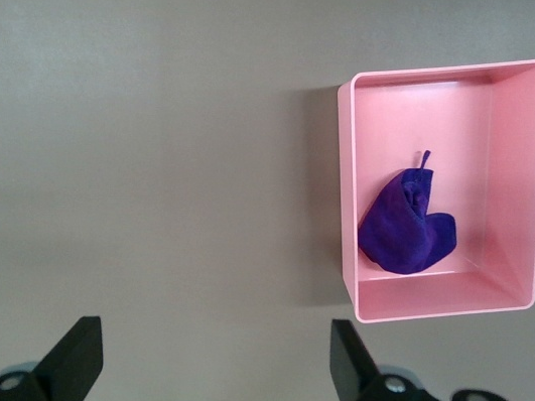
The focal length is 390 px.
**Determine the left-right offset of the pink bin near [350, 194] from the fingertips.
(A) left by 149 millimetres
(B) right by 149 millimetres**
B

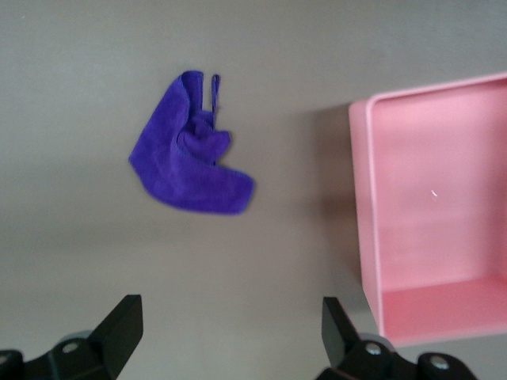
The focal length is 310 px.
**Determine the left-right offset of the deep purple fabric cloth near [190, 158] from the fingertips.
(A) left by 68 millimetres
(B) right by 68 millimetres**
A

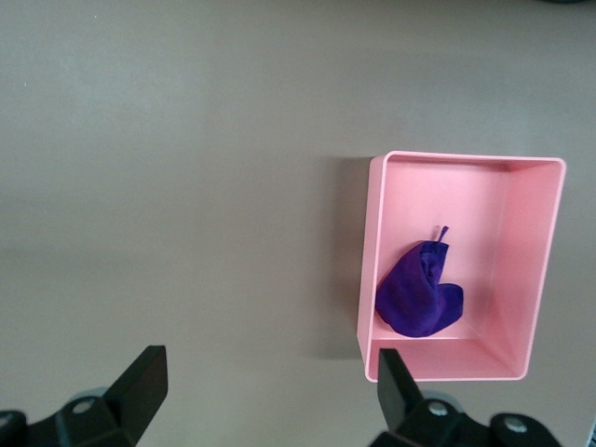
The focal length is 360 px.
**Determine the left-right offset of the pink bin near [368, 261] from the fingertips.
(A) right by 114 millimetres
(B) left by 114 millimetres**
A

